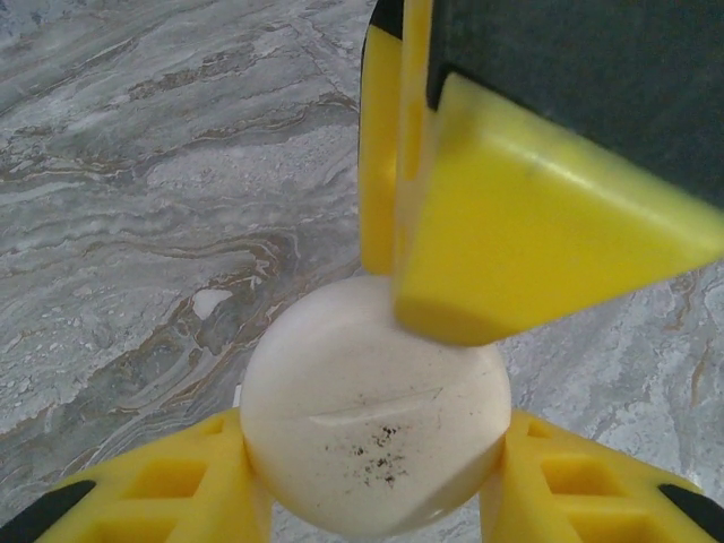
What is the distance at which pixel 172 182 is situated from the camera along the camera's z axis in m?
0.30

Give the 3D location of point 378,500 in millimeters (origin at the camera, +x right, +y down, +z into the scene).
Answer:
(2, 37, 72)

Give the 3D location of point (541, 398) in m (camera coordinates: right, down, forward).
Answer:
(0.081, 0.059, 0.207)

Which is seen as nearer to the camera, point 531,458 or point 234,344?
point 531,458

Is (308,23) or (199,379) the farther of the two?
(308,23)

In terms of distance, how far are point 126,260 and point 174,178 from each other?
73 millimetres

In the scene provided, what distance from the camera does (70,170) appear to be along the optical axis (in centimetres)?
31.7

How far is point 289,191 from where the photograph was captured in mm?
295

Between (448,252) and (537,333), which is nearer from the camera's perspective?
(448,252)

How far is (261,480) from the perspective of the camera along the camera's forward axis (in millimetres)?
77

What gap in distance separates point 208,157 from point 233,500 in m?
0.29

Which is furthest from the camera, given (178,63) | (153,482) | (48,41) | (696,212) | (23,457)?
(48,41)

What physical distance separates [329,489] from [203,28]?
1.600ft

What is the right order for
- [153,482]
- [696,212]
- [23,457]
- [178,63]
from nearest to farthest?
[696,212], [153,482], [23,457], [178,63]

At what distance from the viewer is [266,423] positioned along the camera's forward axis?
7.2 cm

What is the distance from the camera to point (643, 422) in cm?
19.9

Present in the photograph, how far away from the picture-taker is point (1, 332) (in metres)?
0.24

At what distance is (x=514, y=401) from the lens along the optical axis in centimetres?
21.1

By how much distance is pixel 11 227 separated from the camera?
28.5 centimetres

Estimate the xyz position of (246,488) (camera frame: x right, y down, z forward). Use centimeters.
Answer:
(-2.0, 3.5, 7.2)

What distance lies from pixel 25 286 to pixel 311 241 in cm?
16.9

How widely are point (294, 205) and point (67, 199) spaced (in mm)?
158

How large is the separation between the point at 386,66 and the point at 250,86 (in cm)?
30.3
